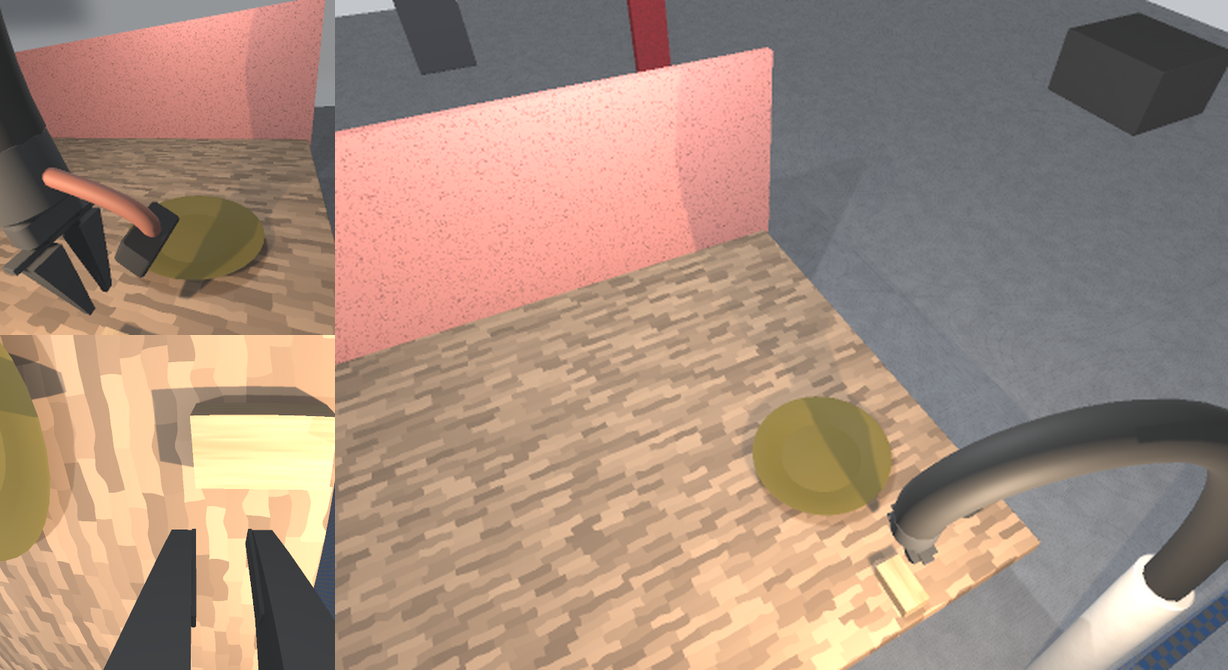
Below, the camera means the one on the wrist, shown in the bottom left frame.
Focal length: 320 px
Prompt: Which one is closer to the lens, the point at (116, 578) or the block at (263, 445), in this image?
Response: the block at (263, 445)

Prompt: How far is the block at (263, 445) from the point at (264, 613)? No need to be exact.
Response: 11 cm

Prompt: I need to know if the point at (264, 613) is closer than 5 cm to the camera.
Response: nope

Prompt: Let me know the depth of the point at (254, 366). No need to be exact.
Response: 16 cm

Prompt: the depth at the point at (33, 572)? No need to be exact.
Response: 31 cm

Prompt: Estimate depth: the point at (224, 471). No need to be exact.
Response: 18 cm

